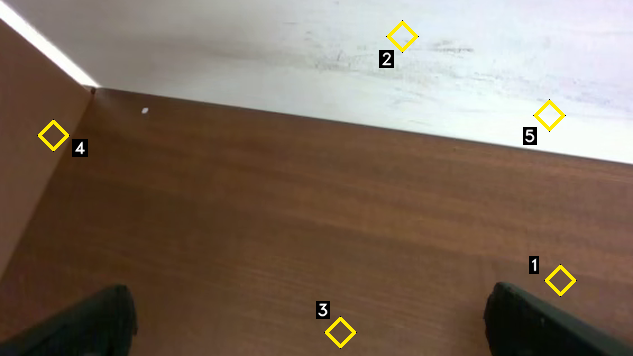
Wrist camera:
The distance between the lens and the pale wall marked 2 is 34 cm.
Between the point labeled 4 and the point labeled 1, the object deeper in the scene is the point labeled 4.
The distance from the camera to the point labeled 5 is 40 cm.
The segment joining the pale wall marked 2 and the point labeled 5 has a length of 20 cm.
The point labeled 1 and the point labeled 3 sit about 26 cm from each other.
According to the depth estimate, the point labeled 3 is 42 cm from the camera.
